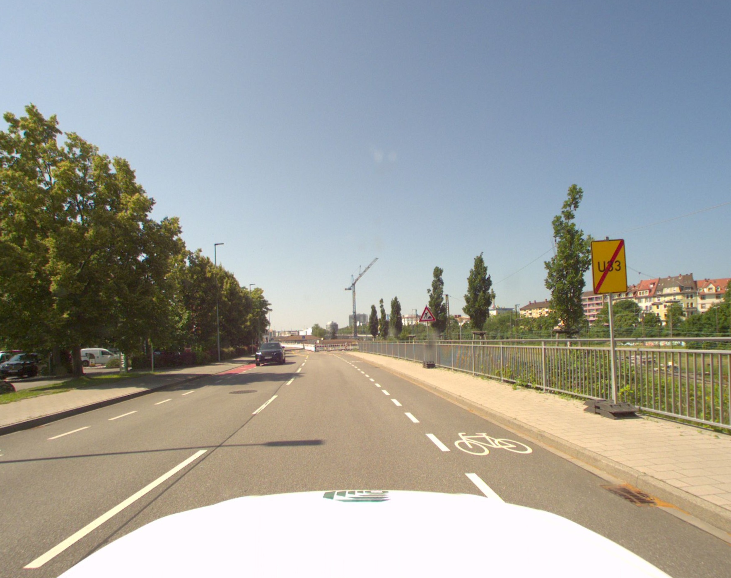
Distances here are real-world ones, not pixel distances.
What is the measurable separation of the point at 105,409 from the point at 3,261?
8502mm

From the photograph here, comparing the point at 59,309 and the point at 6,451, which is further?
the point at 59,309

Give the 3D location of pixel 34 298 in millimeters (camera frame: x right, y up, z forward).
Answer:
(-12762, -387, 15116)

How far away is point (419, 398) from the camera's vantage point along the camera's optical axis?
10285 millimetres

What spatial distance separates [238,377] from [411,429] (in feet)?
45.4

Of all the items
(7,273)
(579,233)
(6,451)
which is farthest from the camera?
(7,273)

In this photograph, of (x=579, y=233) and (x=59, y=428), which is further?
(x=579, y=233)

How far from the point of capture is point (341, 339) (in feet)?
206

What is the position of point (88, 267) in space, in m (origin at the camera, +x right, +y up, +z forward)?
(-12.58, 0.96, 18.06)

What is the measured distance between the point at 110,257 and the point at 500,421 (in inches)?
681

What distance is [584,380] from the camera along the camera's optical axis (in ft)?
27.7

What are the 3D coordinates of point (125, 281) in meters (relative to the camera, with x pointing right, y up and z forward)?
(-9.61, 0.28, 15.92)

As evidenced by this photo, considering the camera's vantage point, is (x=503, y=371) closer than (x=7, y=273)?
Yes

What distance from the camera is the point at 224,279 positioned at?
44833mm

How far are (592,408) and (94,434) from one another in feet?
29.3

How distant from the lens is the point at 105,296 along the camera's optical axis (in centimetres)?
1555

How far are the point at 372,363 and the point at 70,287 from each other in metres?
17.1

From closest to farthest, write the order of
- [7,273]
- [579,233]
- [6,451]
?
[6,451], [579,233], [7,273]

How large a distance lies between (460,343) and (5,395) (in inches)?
622

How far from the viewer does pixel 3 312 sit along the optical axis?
1429cm

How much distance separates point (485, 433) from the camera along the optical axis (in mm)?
6337

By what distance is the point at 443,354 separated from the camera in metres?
18.7

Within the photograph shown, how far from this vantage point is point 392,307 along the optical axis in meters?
39.9
